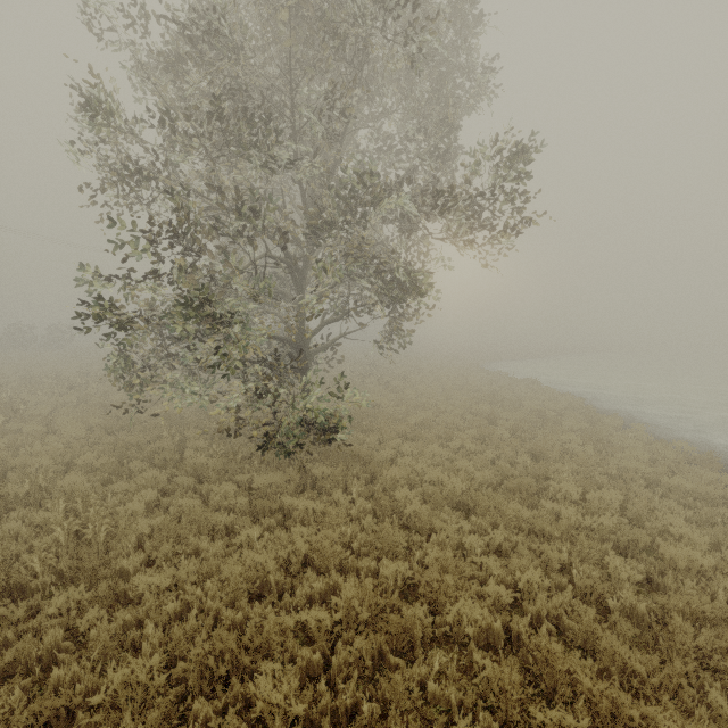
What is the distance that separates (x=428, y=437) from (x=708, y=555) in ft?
25.6

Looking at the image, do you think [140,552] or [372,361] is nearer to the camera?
[140,552]

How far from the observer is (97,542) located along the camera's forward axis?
623 centimetres

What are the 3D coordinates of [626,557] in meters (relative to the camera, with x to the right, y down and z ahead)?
(4.98, 3.68, 6.91)

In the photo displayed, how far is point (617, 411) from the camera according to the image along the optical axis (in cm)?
1909

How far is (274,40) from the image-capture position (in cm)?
812

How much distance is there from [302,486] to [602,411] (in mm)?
17252

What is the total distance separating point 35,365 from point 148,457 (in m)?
21.1

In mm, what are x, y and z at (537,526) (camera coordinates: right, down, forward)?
(3310, 3093, 6945)

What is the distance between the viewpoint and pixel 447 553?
5.83 meters

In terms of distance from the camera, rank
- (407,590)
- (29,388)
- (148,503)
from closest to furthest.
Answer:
(407,590), (148,503), (29,388)

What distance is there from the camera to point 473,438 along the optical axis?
42.2 ft

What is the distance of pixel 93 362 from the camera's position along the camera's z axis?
2694 centimetres

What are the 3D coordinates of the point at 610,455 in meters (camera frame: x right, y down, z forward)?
(7.70, 2.86, 11.38)

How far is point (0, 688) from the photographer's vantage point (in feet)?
13.7

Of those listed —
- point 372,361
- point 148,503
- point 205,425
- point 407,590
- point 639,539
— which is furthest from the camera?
point 372,361

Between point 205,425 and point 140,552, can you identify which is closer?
point 140,552

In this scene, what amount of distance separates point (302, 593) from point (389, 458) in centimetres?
540

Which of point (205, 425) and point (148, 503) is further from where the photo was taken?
point (205, 425)

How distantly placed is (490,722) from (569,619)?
2045 mm

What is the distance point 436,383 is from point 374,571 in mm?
17188

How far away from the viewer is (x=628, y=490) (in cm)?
888
